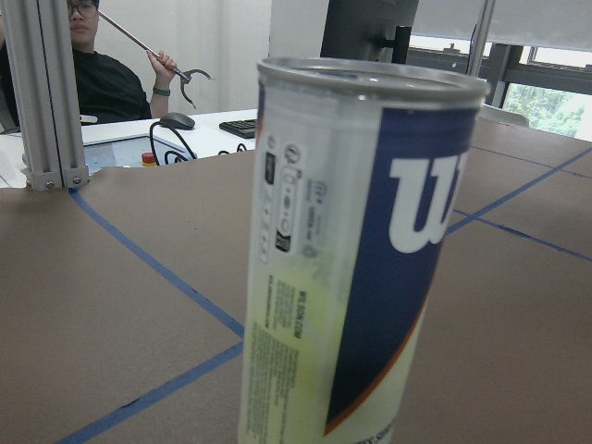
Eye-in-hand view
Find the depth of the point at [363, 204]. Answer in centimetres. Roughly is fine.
11 centimetres.
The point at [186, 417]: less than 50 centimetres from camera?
Yes.
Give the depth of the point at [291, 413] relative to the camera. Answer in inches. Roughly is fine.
6 inches.
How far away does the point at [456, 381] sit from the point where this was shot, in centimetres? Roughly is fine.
31 centimetres.
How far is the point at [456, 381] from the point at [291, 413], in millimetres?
209 millimetres.
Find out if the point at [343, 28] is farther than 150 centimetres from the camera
No.
